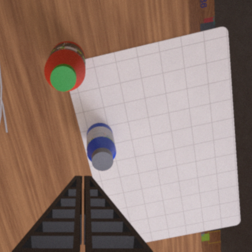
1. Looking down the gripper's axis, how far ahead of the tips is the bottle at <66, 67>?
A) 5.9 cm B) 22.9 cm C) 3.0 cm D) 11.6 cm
B) 22.9 cm
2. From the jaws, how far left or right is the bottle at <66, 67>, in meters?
left: 0.020 m
